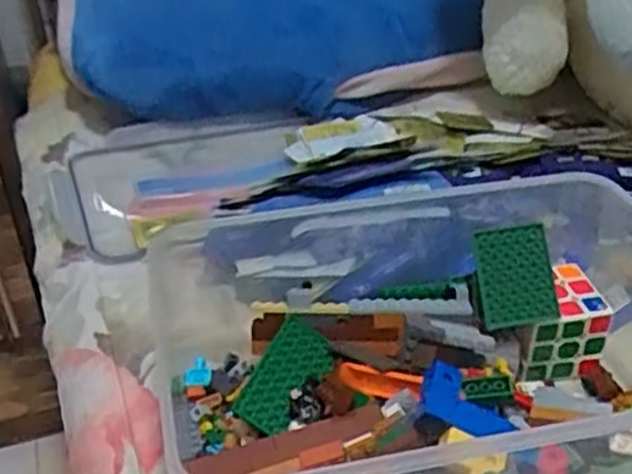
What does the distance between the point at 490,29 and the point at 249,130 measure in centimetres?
29.4

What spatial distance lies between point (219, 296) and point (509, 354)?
9.54 inches

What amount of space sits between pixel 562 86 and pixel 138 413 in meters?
0.655

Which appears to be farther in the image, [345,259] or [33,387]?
[33,387]

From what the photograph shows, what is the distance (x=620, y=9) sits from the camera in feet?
2.178

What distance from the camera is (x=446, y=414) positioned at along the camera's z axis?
404mm

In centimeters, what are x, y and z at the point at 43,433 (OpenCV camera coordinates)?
(-38.5, 27.7, 111.0)

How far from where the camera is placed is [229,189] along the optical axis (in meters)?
0.775

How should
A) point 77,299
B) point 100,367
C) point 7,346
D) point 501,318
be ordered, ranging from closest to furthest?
point 501,318, point 100,367, point 77,299, point 7,346

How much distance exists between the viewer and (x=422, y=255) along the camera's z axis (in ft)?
1.855

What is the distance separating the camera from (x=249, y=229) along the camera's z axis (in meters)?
0.644

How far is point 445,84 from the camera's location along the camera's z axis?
0.937 m

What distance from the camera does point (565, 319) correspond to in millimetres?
504

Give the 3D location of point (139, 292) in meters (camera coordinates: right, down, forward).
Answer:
(-0.145, 0.046, 0.647)

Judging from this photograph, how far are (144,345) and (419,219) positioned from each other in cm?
22.4

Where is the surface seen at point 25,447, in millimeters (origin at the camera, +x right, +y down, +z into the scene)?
(-409, 297, 1107)

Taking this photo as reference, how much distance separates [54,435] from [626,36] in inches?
35.61

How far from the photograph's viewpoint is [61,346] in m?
0.621

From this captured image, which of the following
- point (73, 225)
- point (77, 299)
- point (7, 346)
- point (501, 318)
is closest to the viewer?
point (501, 318)

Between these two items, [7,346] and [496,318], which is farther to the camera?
[7,346]

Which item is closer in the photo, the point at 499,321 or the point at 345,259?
the point at 499,321

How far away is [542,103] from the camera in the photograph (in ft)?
3.088

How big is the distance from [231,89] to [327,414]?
19.89 inches
